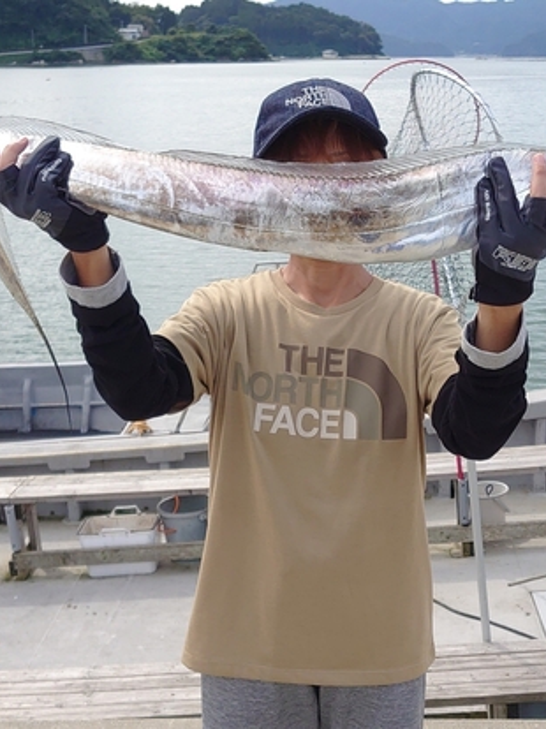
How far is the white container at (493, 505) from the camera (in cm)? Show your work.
Endpoints: (493, 480), (493, 525)
Real size ≈ 29.6 cm
Apparent size = 525 - 480 = 45 px
Focal length ≈ 930 px
Distance = focal length · real size / apparent size = 930 · 29.6 / 45 = 611.7 cm
